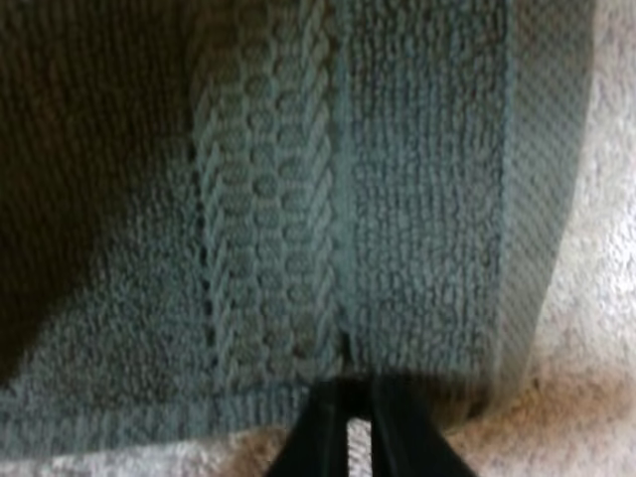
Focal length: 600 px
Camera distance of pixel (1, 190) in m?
0.096
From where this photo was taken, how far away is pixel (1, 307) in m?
0.100
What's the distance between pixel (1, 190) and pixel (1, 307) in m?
0.019
